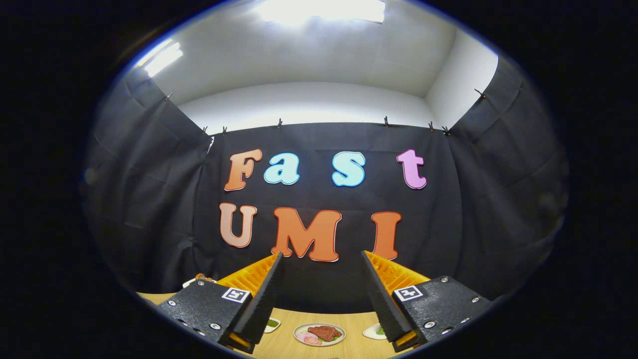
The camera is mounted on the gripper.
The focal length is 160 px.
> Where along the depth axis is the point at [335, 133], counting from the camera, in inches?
41
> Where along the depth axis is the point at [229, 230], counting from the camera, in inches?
34
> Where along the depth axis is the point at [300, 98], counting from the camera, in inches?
68
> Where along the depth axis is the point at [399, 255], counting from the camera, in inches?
29
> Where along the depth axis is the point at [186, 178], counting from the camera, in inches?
34
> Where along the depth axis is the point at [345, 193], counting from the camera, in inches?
34
